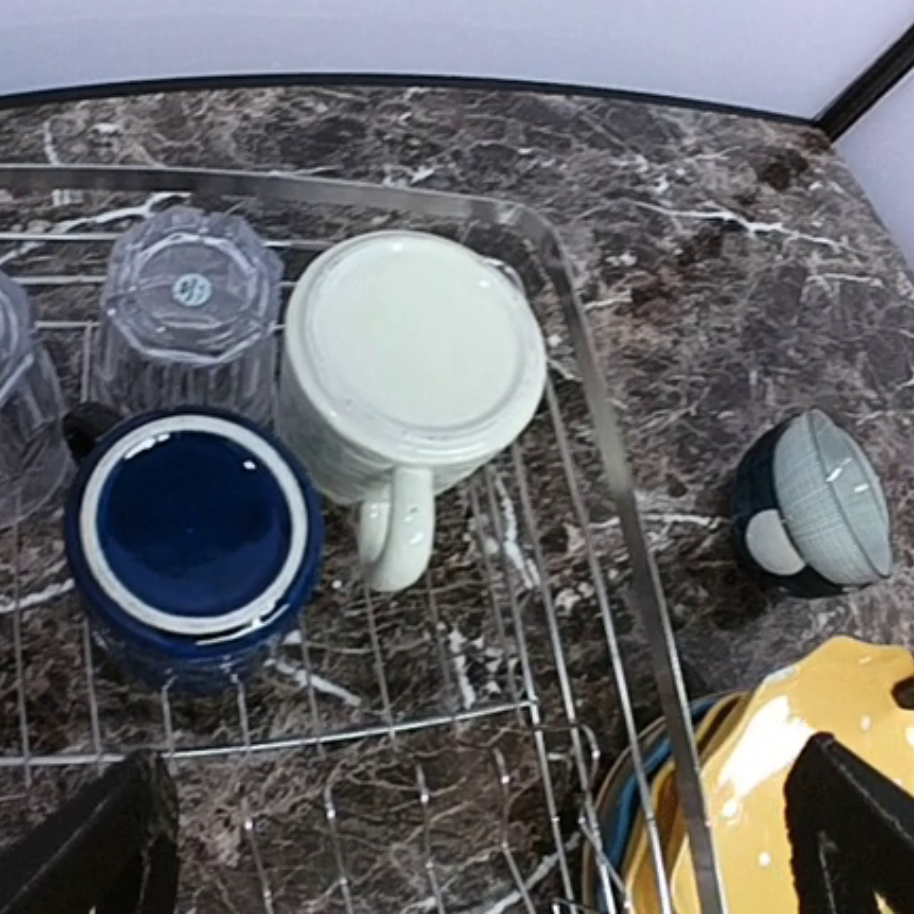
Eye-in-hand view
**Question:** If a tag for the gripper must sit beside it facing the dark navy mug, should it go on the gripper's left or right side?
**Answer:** Left

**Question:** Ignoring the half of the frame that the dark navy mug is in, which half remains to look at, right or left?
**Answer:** Right

